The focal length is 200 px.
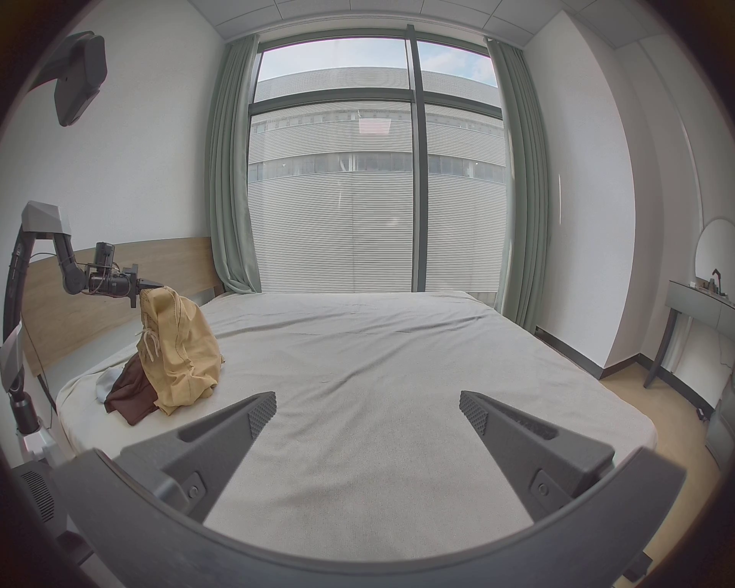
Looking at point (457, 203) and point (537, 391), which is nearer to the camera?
point (537, 391)

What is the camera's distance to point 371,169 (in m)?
1.40

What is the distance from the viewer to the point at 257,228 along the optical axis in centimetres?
148.2

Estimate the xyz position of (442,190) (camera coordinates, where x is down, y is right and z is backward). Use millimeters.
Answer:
(-785, 572, -1342)

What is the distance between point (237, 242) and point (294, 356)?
1.18 meters

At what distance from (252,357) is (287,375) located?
0.608 feet

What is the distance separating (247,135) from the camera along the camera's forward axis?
119.1 centimetres

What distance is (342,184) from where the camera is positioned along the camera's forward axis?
4.683 ft

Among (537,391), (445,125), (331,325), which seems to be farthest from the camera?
(445,125)

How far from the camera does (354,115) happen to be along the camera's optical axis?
4.181ft

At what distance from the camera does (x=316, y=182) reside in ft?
4.65

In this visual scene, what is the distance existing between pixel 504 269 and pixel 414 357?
1.27m

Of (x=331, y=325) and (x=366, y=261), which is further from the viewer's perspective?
(x=366, y=261)

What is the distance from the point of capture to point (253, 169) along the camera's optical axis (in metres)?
1.35

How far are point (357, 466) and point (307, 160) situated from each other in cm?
181.0

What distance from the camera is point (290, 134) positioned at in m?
1.30

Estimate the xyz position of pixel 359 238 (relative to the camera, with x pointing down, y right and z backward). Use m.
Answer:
(-0.439, -0.062, -1.535)

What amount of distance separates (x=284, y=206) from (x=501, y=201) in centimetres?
176.5

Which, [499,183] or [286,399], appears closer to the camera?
[286,399]

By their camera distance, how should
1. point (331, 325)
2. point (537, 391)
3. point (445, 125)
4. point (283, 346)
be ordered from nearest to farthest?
point (537, 391)
point (283, 346)
point (331, 325)
point (445, 125)

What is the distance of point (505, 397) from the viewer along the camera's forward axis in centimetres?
41.8

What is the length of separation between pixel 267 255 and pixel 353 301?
0.88 metres

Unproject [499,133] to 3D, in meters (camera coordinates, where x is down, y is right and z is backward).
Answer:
(-1.382, 1.141, -1.203)
